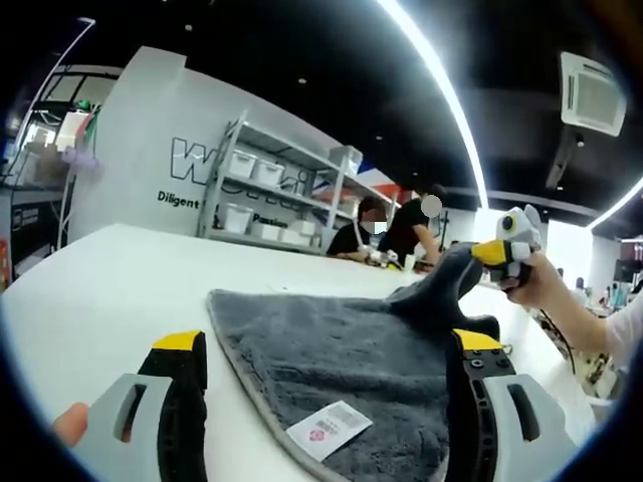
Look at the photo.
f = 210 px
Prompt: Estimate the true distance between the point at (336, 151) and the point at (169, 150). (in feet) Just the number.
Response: 7.8

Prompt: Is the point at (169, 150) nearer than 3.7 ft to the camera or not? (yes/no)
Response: no

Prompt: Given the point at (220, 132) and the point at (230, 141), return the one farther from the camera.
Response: point at (220, 132)

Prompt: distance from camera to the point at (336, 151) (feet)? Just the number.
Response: 10.2

